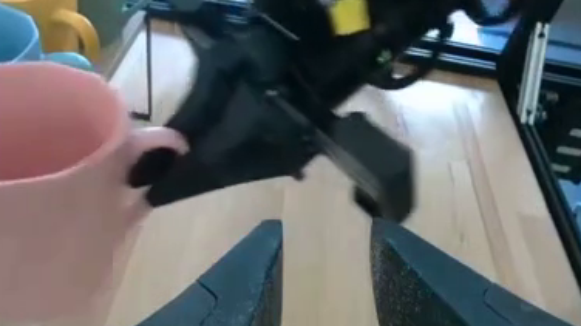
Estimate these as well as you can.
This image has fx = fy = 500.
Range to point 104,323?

43.6 cm

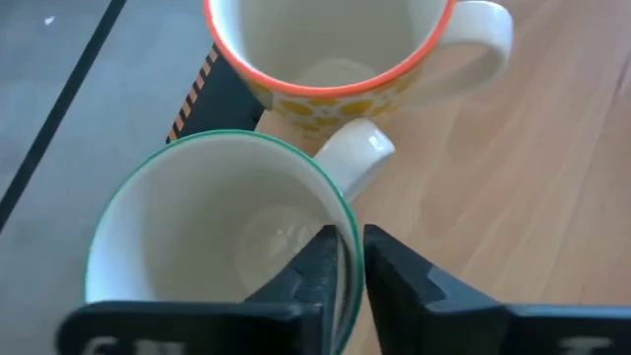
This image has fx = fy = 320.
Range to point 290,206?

13.8 cm

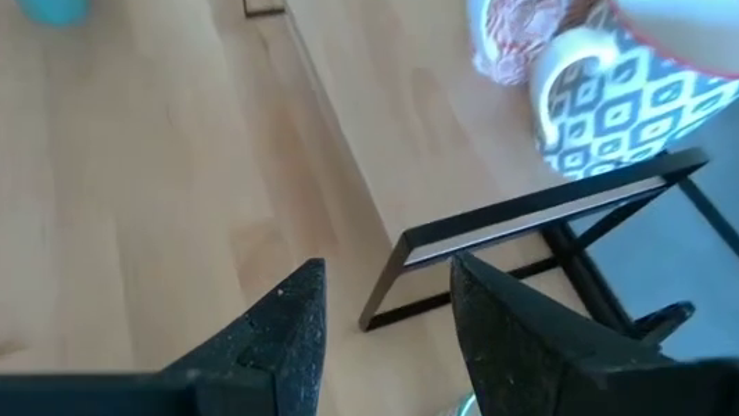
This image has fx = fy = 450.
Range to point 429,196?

27.2 cm

